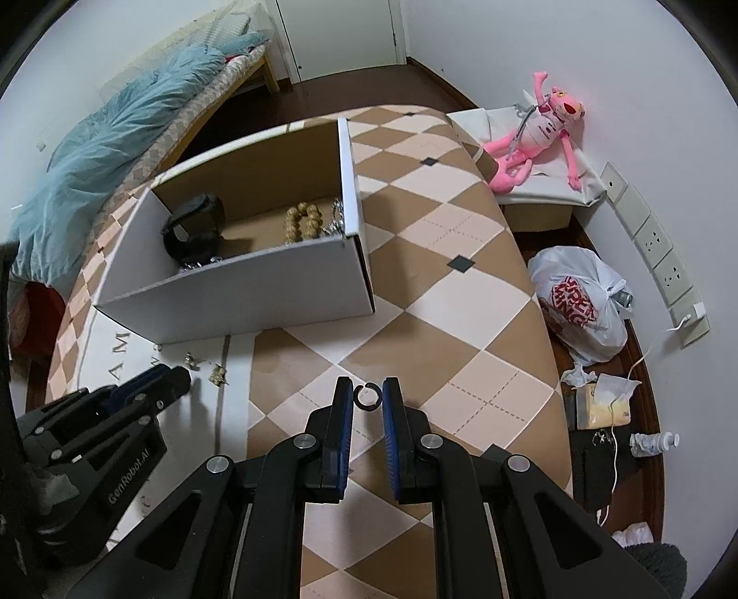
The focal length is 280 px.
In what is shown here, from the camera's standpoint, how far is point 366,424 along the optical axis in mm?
143

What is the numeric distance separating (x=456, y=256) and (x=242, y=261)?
0.438ft

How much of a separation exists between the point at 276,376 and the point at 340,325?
50 mm

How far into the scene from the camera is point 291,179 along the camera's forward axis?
204mm

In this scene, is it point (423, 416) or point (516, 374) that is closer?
point (423, 416)

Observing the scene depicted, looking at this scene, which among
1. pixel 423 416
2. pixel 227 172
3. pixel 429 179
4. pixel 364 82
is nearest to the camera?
pixel 423 416

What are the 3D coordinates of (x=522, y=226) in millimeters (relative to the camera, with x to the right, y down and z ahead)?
(391, -220, 614)

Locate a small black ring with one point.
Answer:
(368, 396)

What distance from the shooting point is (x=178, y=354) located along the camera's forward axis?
0.179 meters

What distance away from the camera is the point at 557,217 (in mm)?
582

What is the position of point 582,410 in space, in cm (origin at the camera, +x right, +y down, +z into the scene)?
(45.0, 20.1, 44.2)

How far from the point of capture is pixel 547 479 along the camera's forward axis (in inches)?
2.16

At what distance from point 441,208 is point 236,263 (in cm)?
15.7

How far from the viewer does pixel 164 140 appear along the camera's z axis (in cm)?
51.6

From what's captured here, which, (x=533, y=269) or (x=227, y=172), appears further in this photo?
(x=533, y=269)

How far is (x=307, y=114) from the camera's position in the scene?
4.199ft

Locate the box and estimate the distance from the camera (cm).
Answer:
[240,286], 13.0 cm

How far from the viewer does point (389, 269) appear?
18.5 cm

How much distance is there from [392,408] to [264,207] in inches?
8.05
